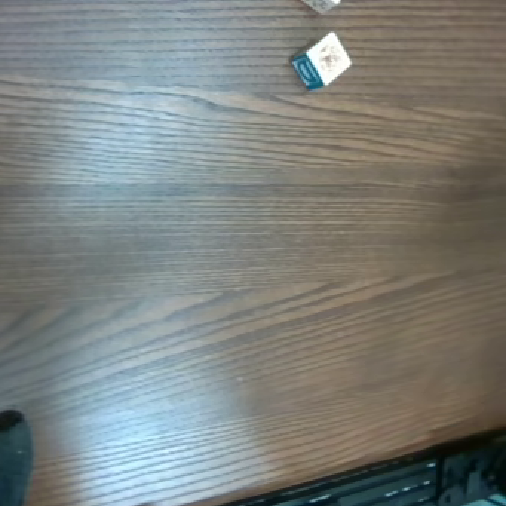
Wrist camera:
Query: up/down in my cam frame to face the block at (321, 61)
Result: Up
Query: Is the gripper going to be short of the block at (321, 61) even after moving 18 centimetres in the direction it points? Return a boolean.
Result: True
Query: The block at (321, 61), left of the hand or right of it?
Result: Right
